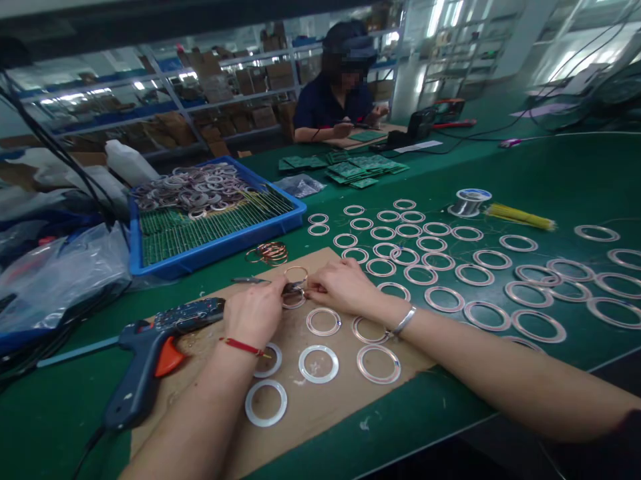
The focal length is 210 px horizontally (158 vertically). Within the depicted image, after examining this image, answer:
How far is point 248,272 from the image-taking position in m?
0.415

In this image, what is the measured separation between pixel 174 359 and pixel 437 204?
0.641 m

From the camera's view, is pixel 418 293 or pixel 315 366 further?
pixel 418 293

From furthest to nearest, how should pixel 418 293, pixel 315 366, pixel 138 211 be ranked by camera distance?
pixel 138 211
pixel 418 293
pixel 315 366

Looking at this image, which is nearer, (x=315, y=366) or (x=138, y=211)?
(x=315, y=366)

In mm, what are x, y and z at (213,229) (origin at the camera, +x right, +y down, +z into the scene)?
(-237, -32, 436)

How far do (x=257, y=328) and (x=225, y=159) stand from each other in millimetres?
776

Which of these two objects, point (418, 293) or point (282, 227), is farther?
point (282, 227)

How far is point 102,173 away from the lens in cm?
56.9

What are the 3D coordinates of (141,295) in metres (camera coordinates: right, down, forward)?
(-0.362, 0.149, 0.386)

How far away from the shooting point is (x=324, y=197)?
604 millimetres

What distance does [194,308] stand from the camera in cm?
31.8

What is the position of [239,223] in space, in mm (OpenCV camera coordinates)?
(-183, -50, 451)

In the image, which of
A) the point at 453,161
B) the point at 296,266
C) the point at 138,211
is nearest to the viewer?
the point at 296,266

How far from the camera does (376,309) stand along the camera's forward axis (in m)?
0.265

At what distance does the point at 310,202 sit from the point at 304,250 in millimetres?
231

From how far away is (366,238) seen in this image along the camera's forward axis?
0.453 metres

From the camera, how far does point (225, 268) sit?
1.401 feet

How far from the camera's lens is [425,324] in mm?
244

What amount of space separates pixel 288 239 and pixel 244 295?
23.7 cm

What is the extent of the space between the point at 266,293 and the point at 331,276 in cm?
9.5

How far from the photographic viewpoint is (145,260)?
0.375m

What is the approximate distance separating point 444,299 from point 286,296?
24.5 cm
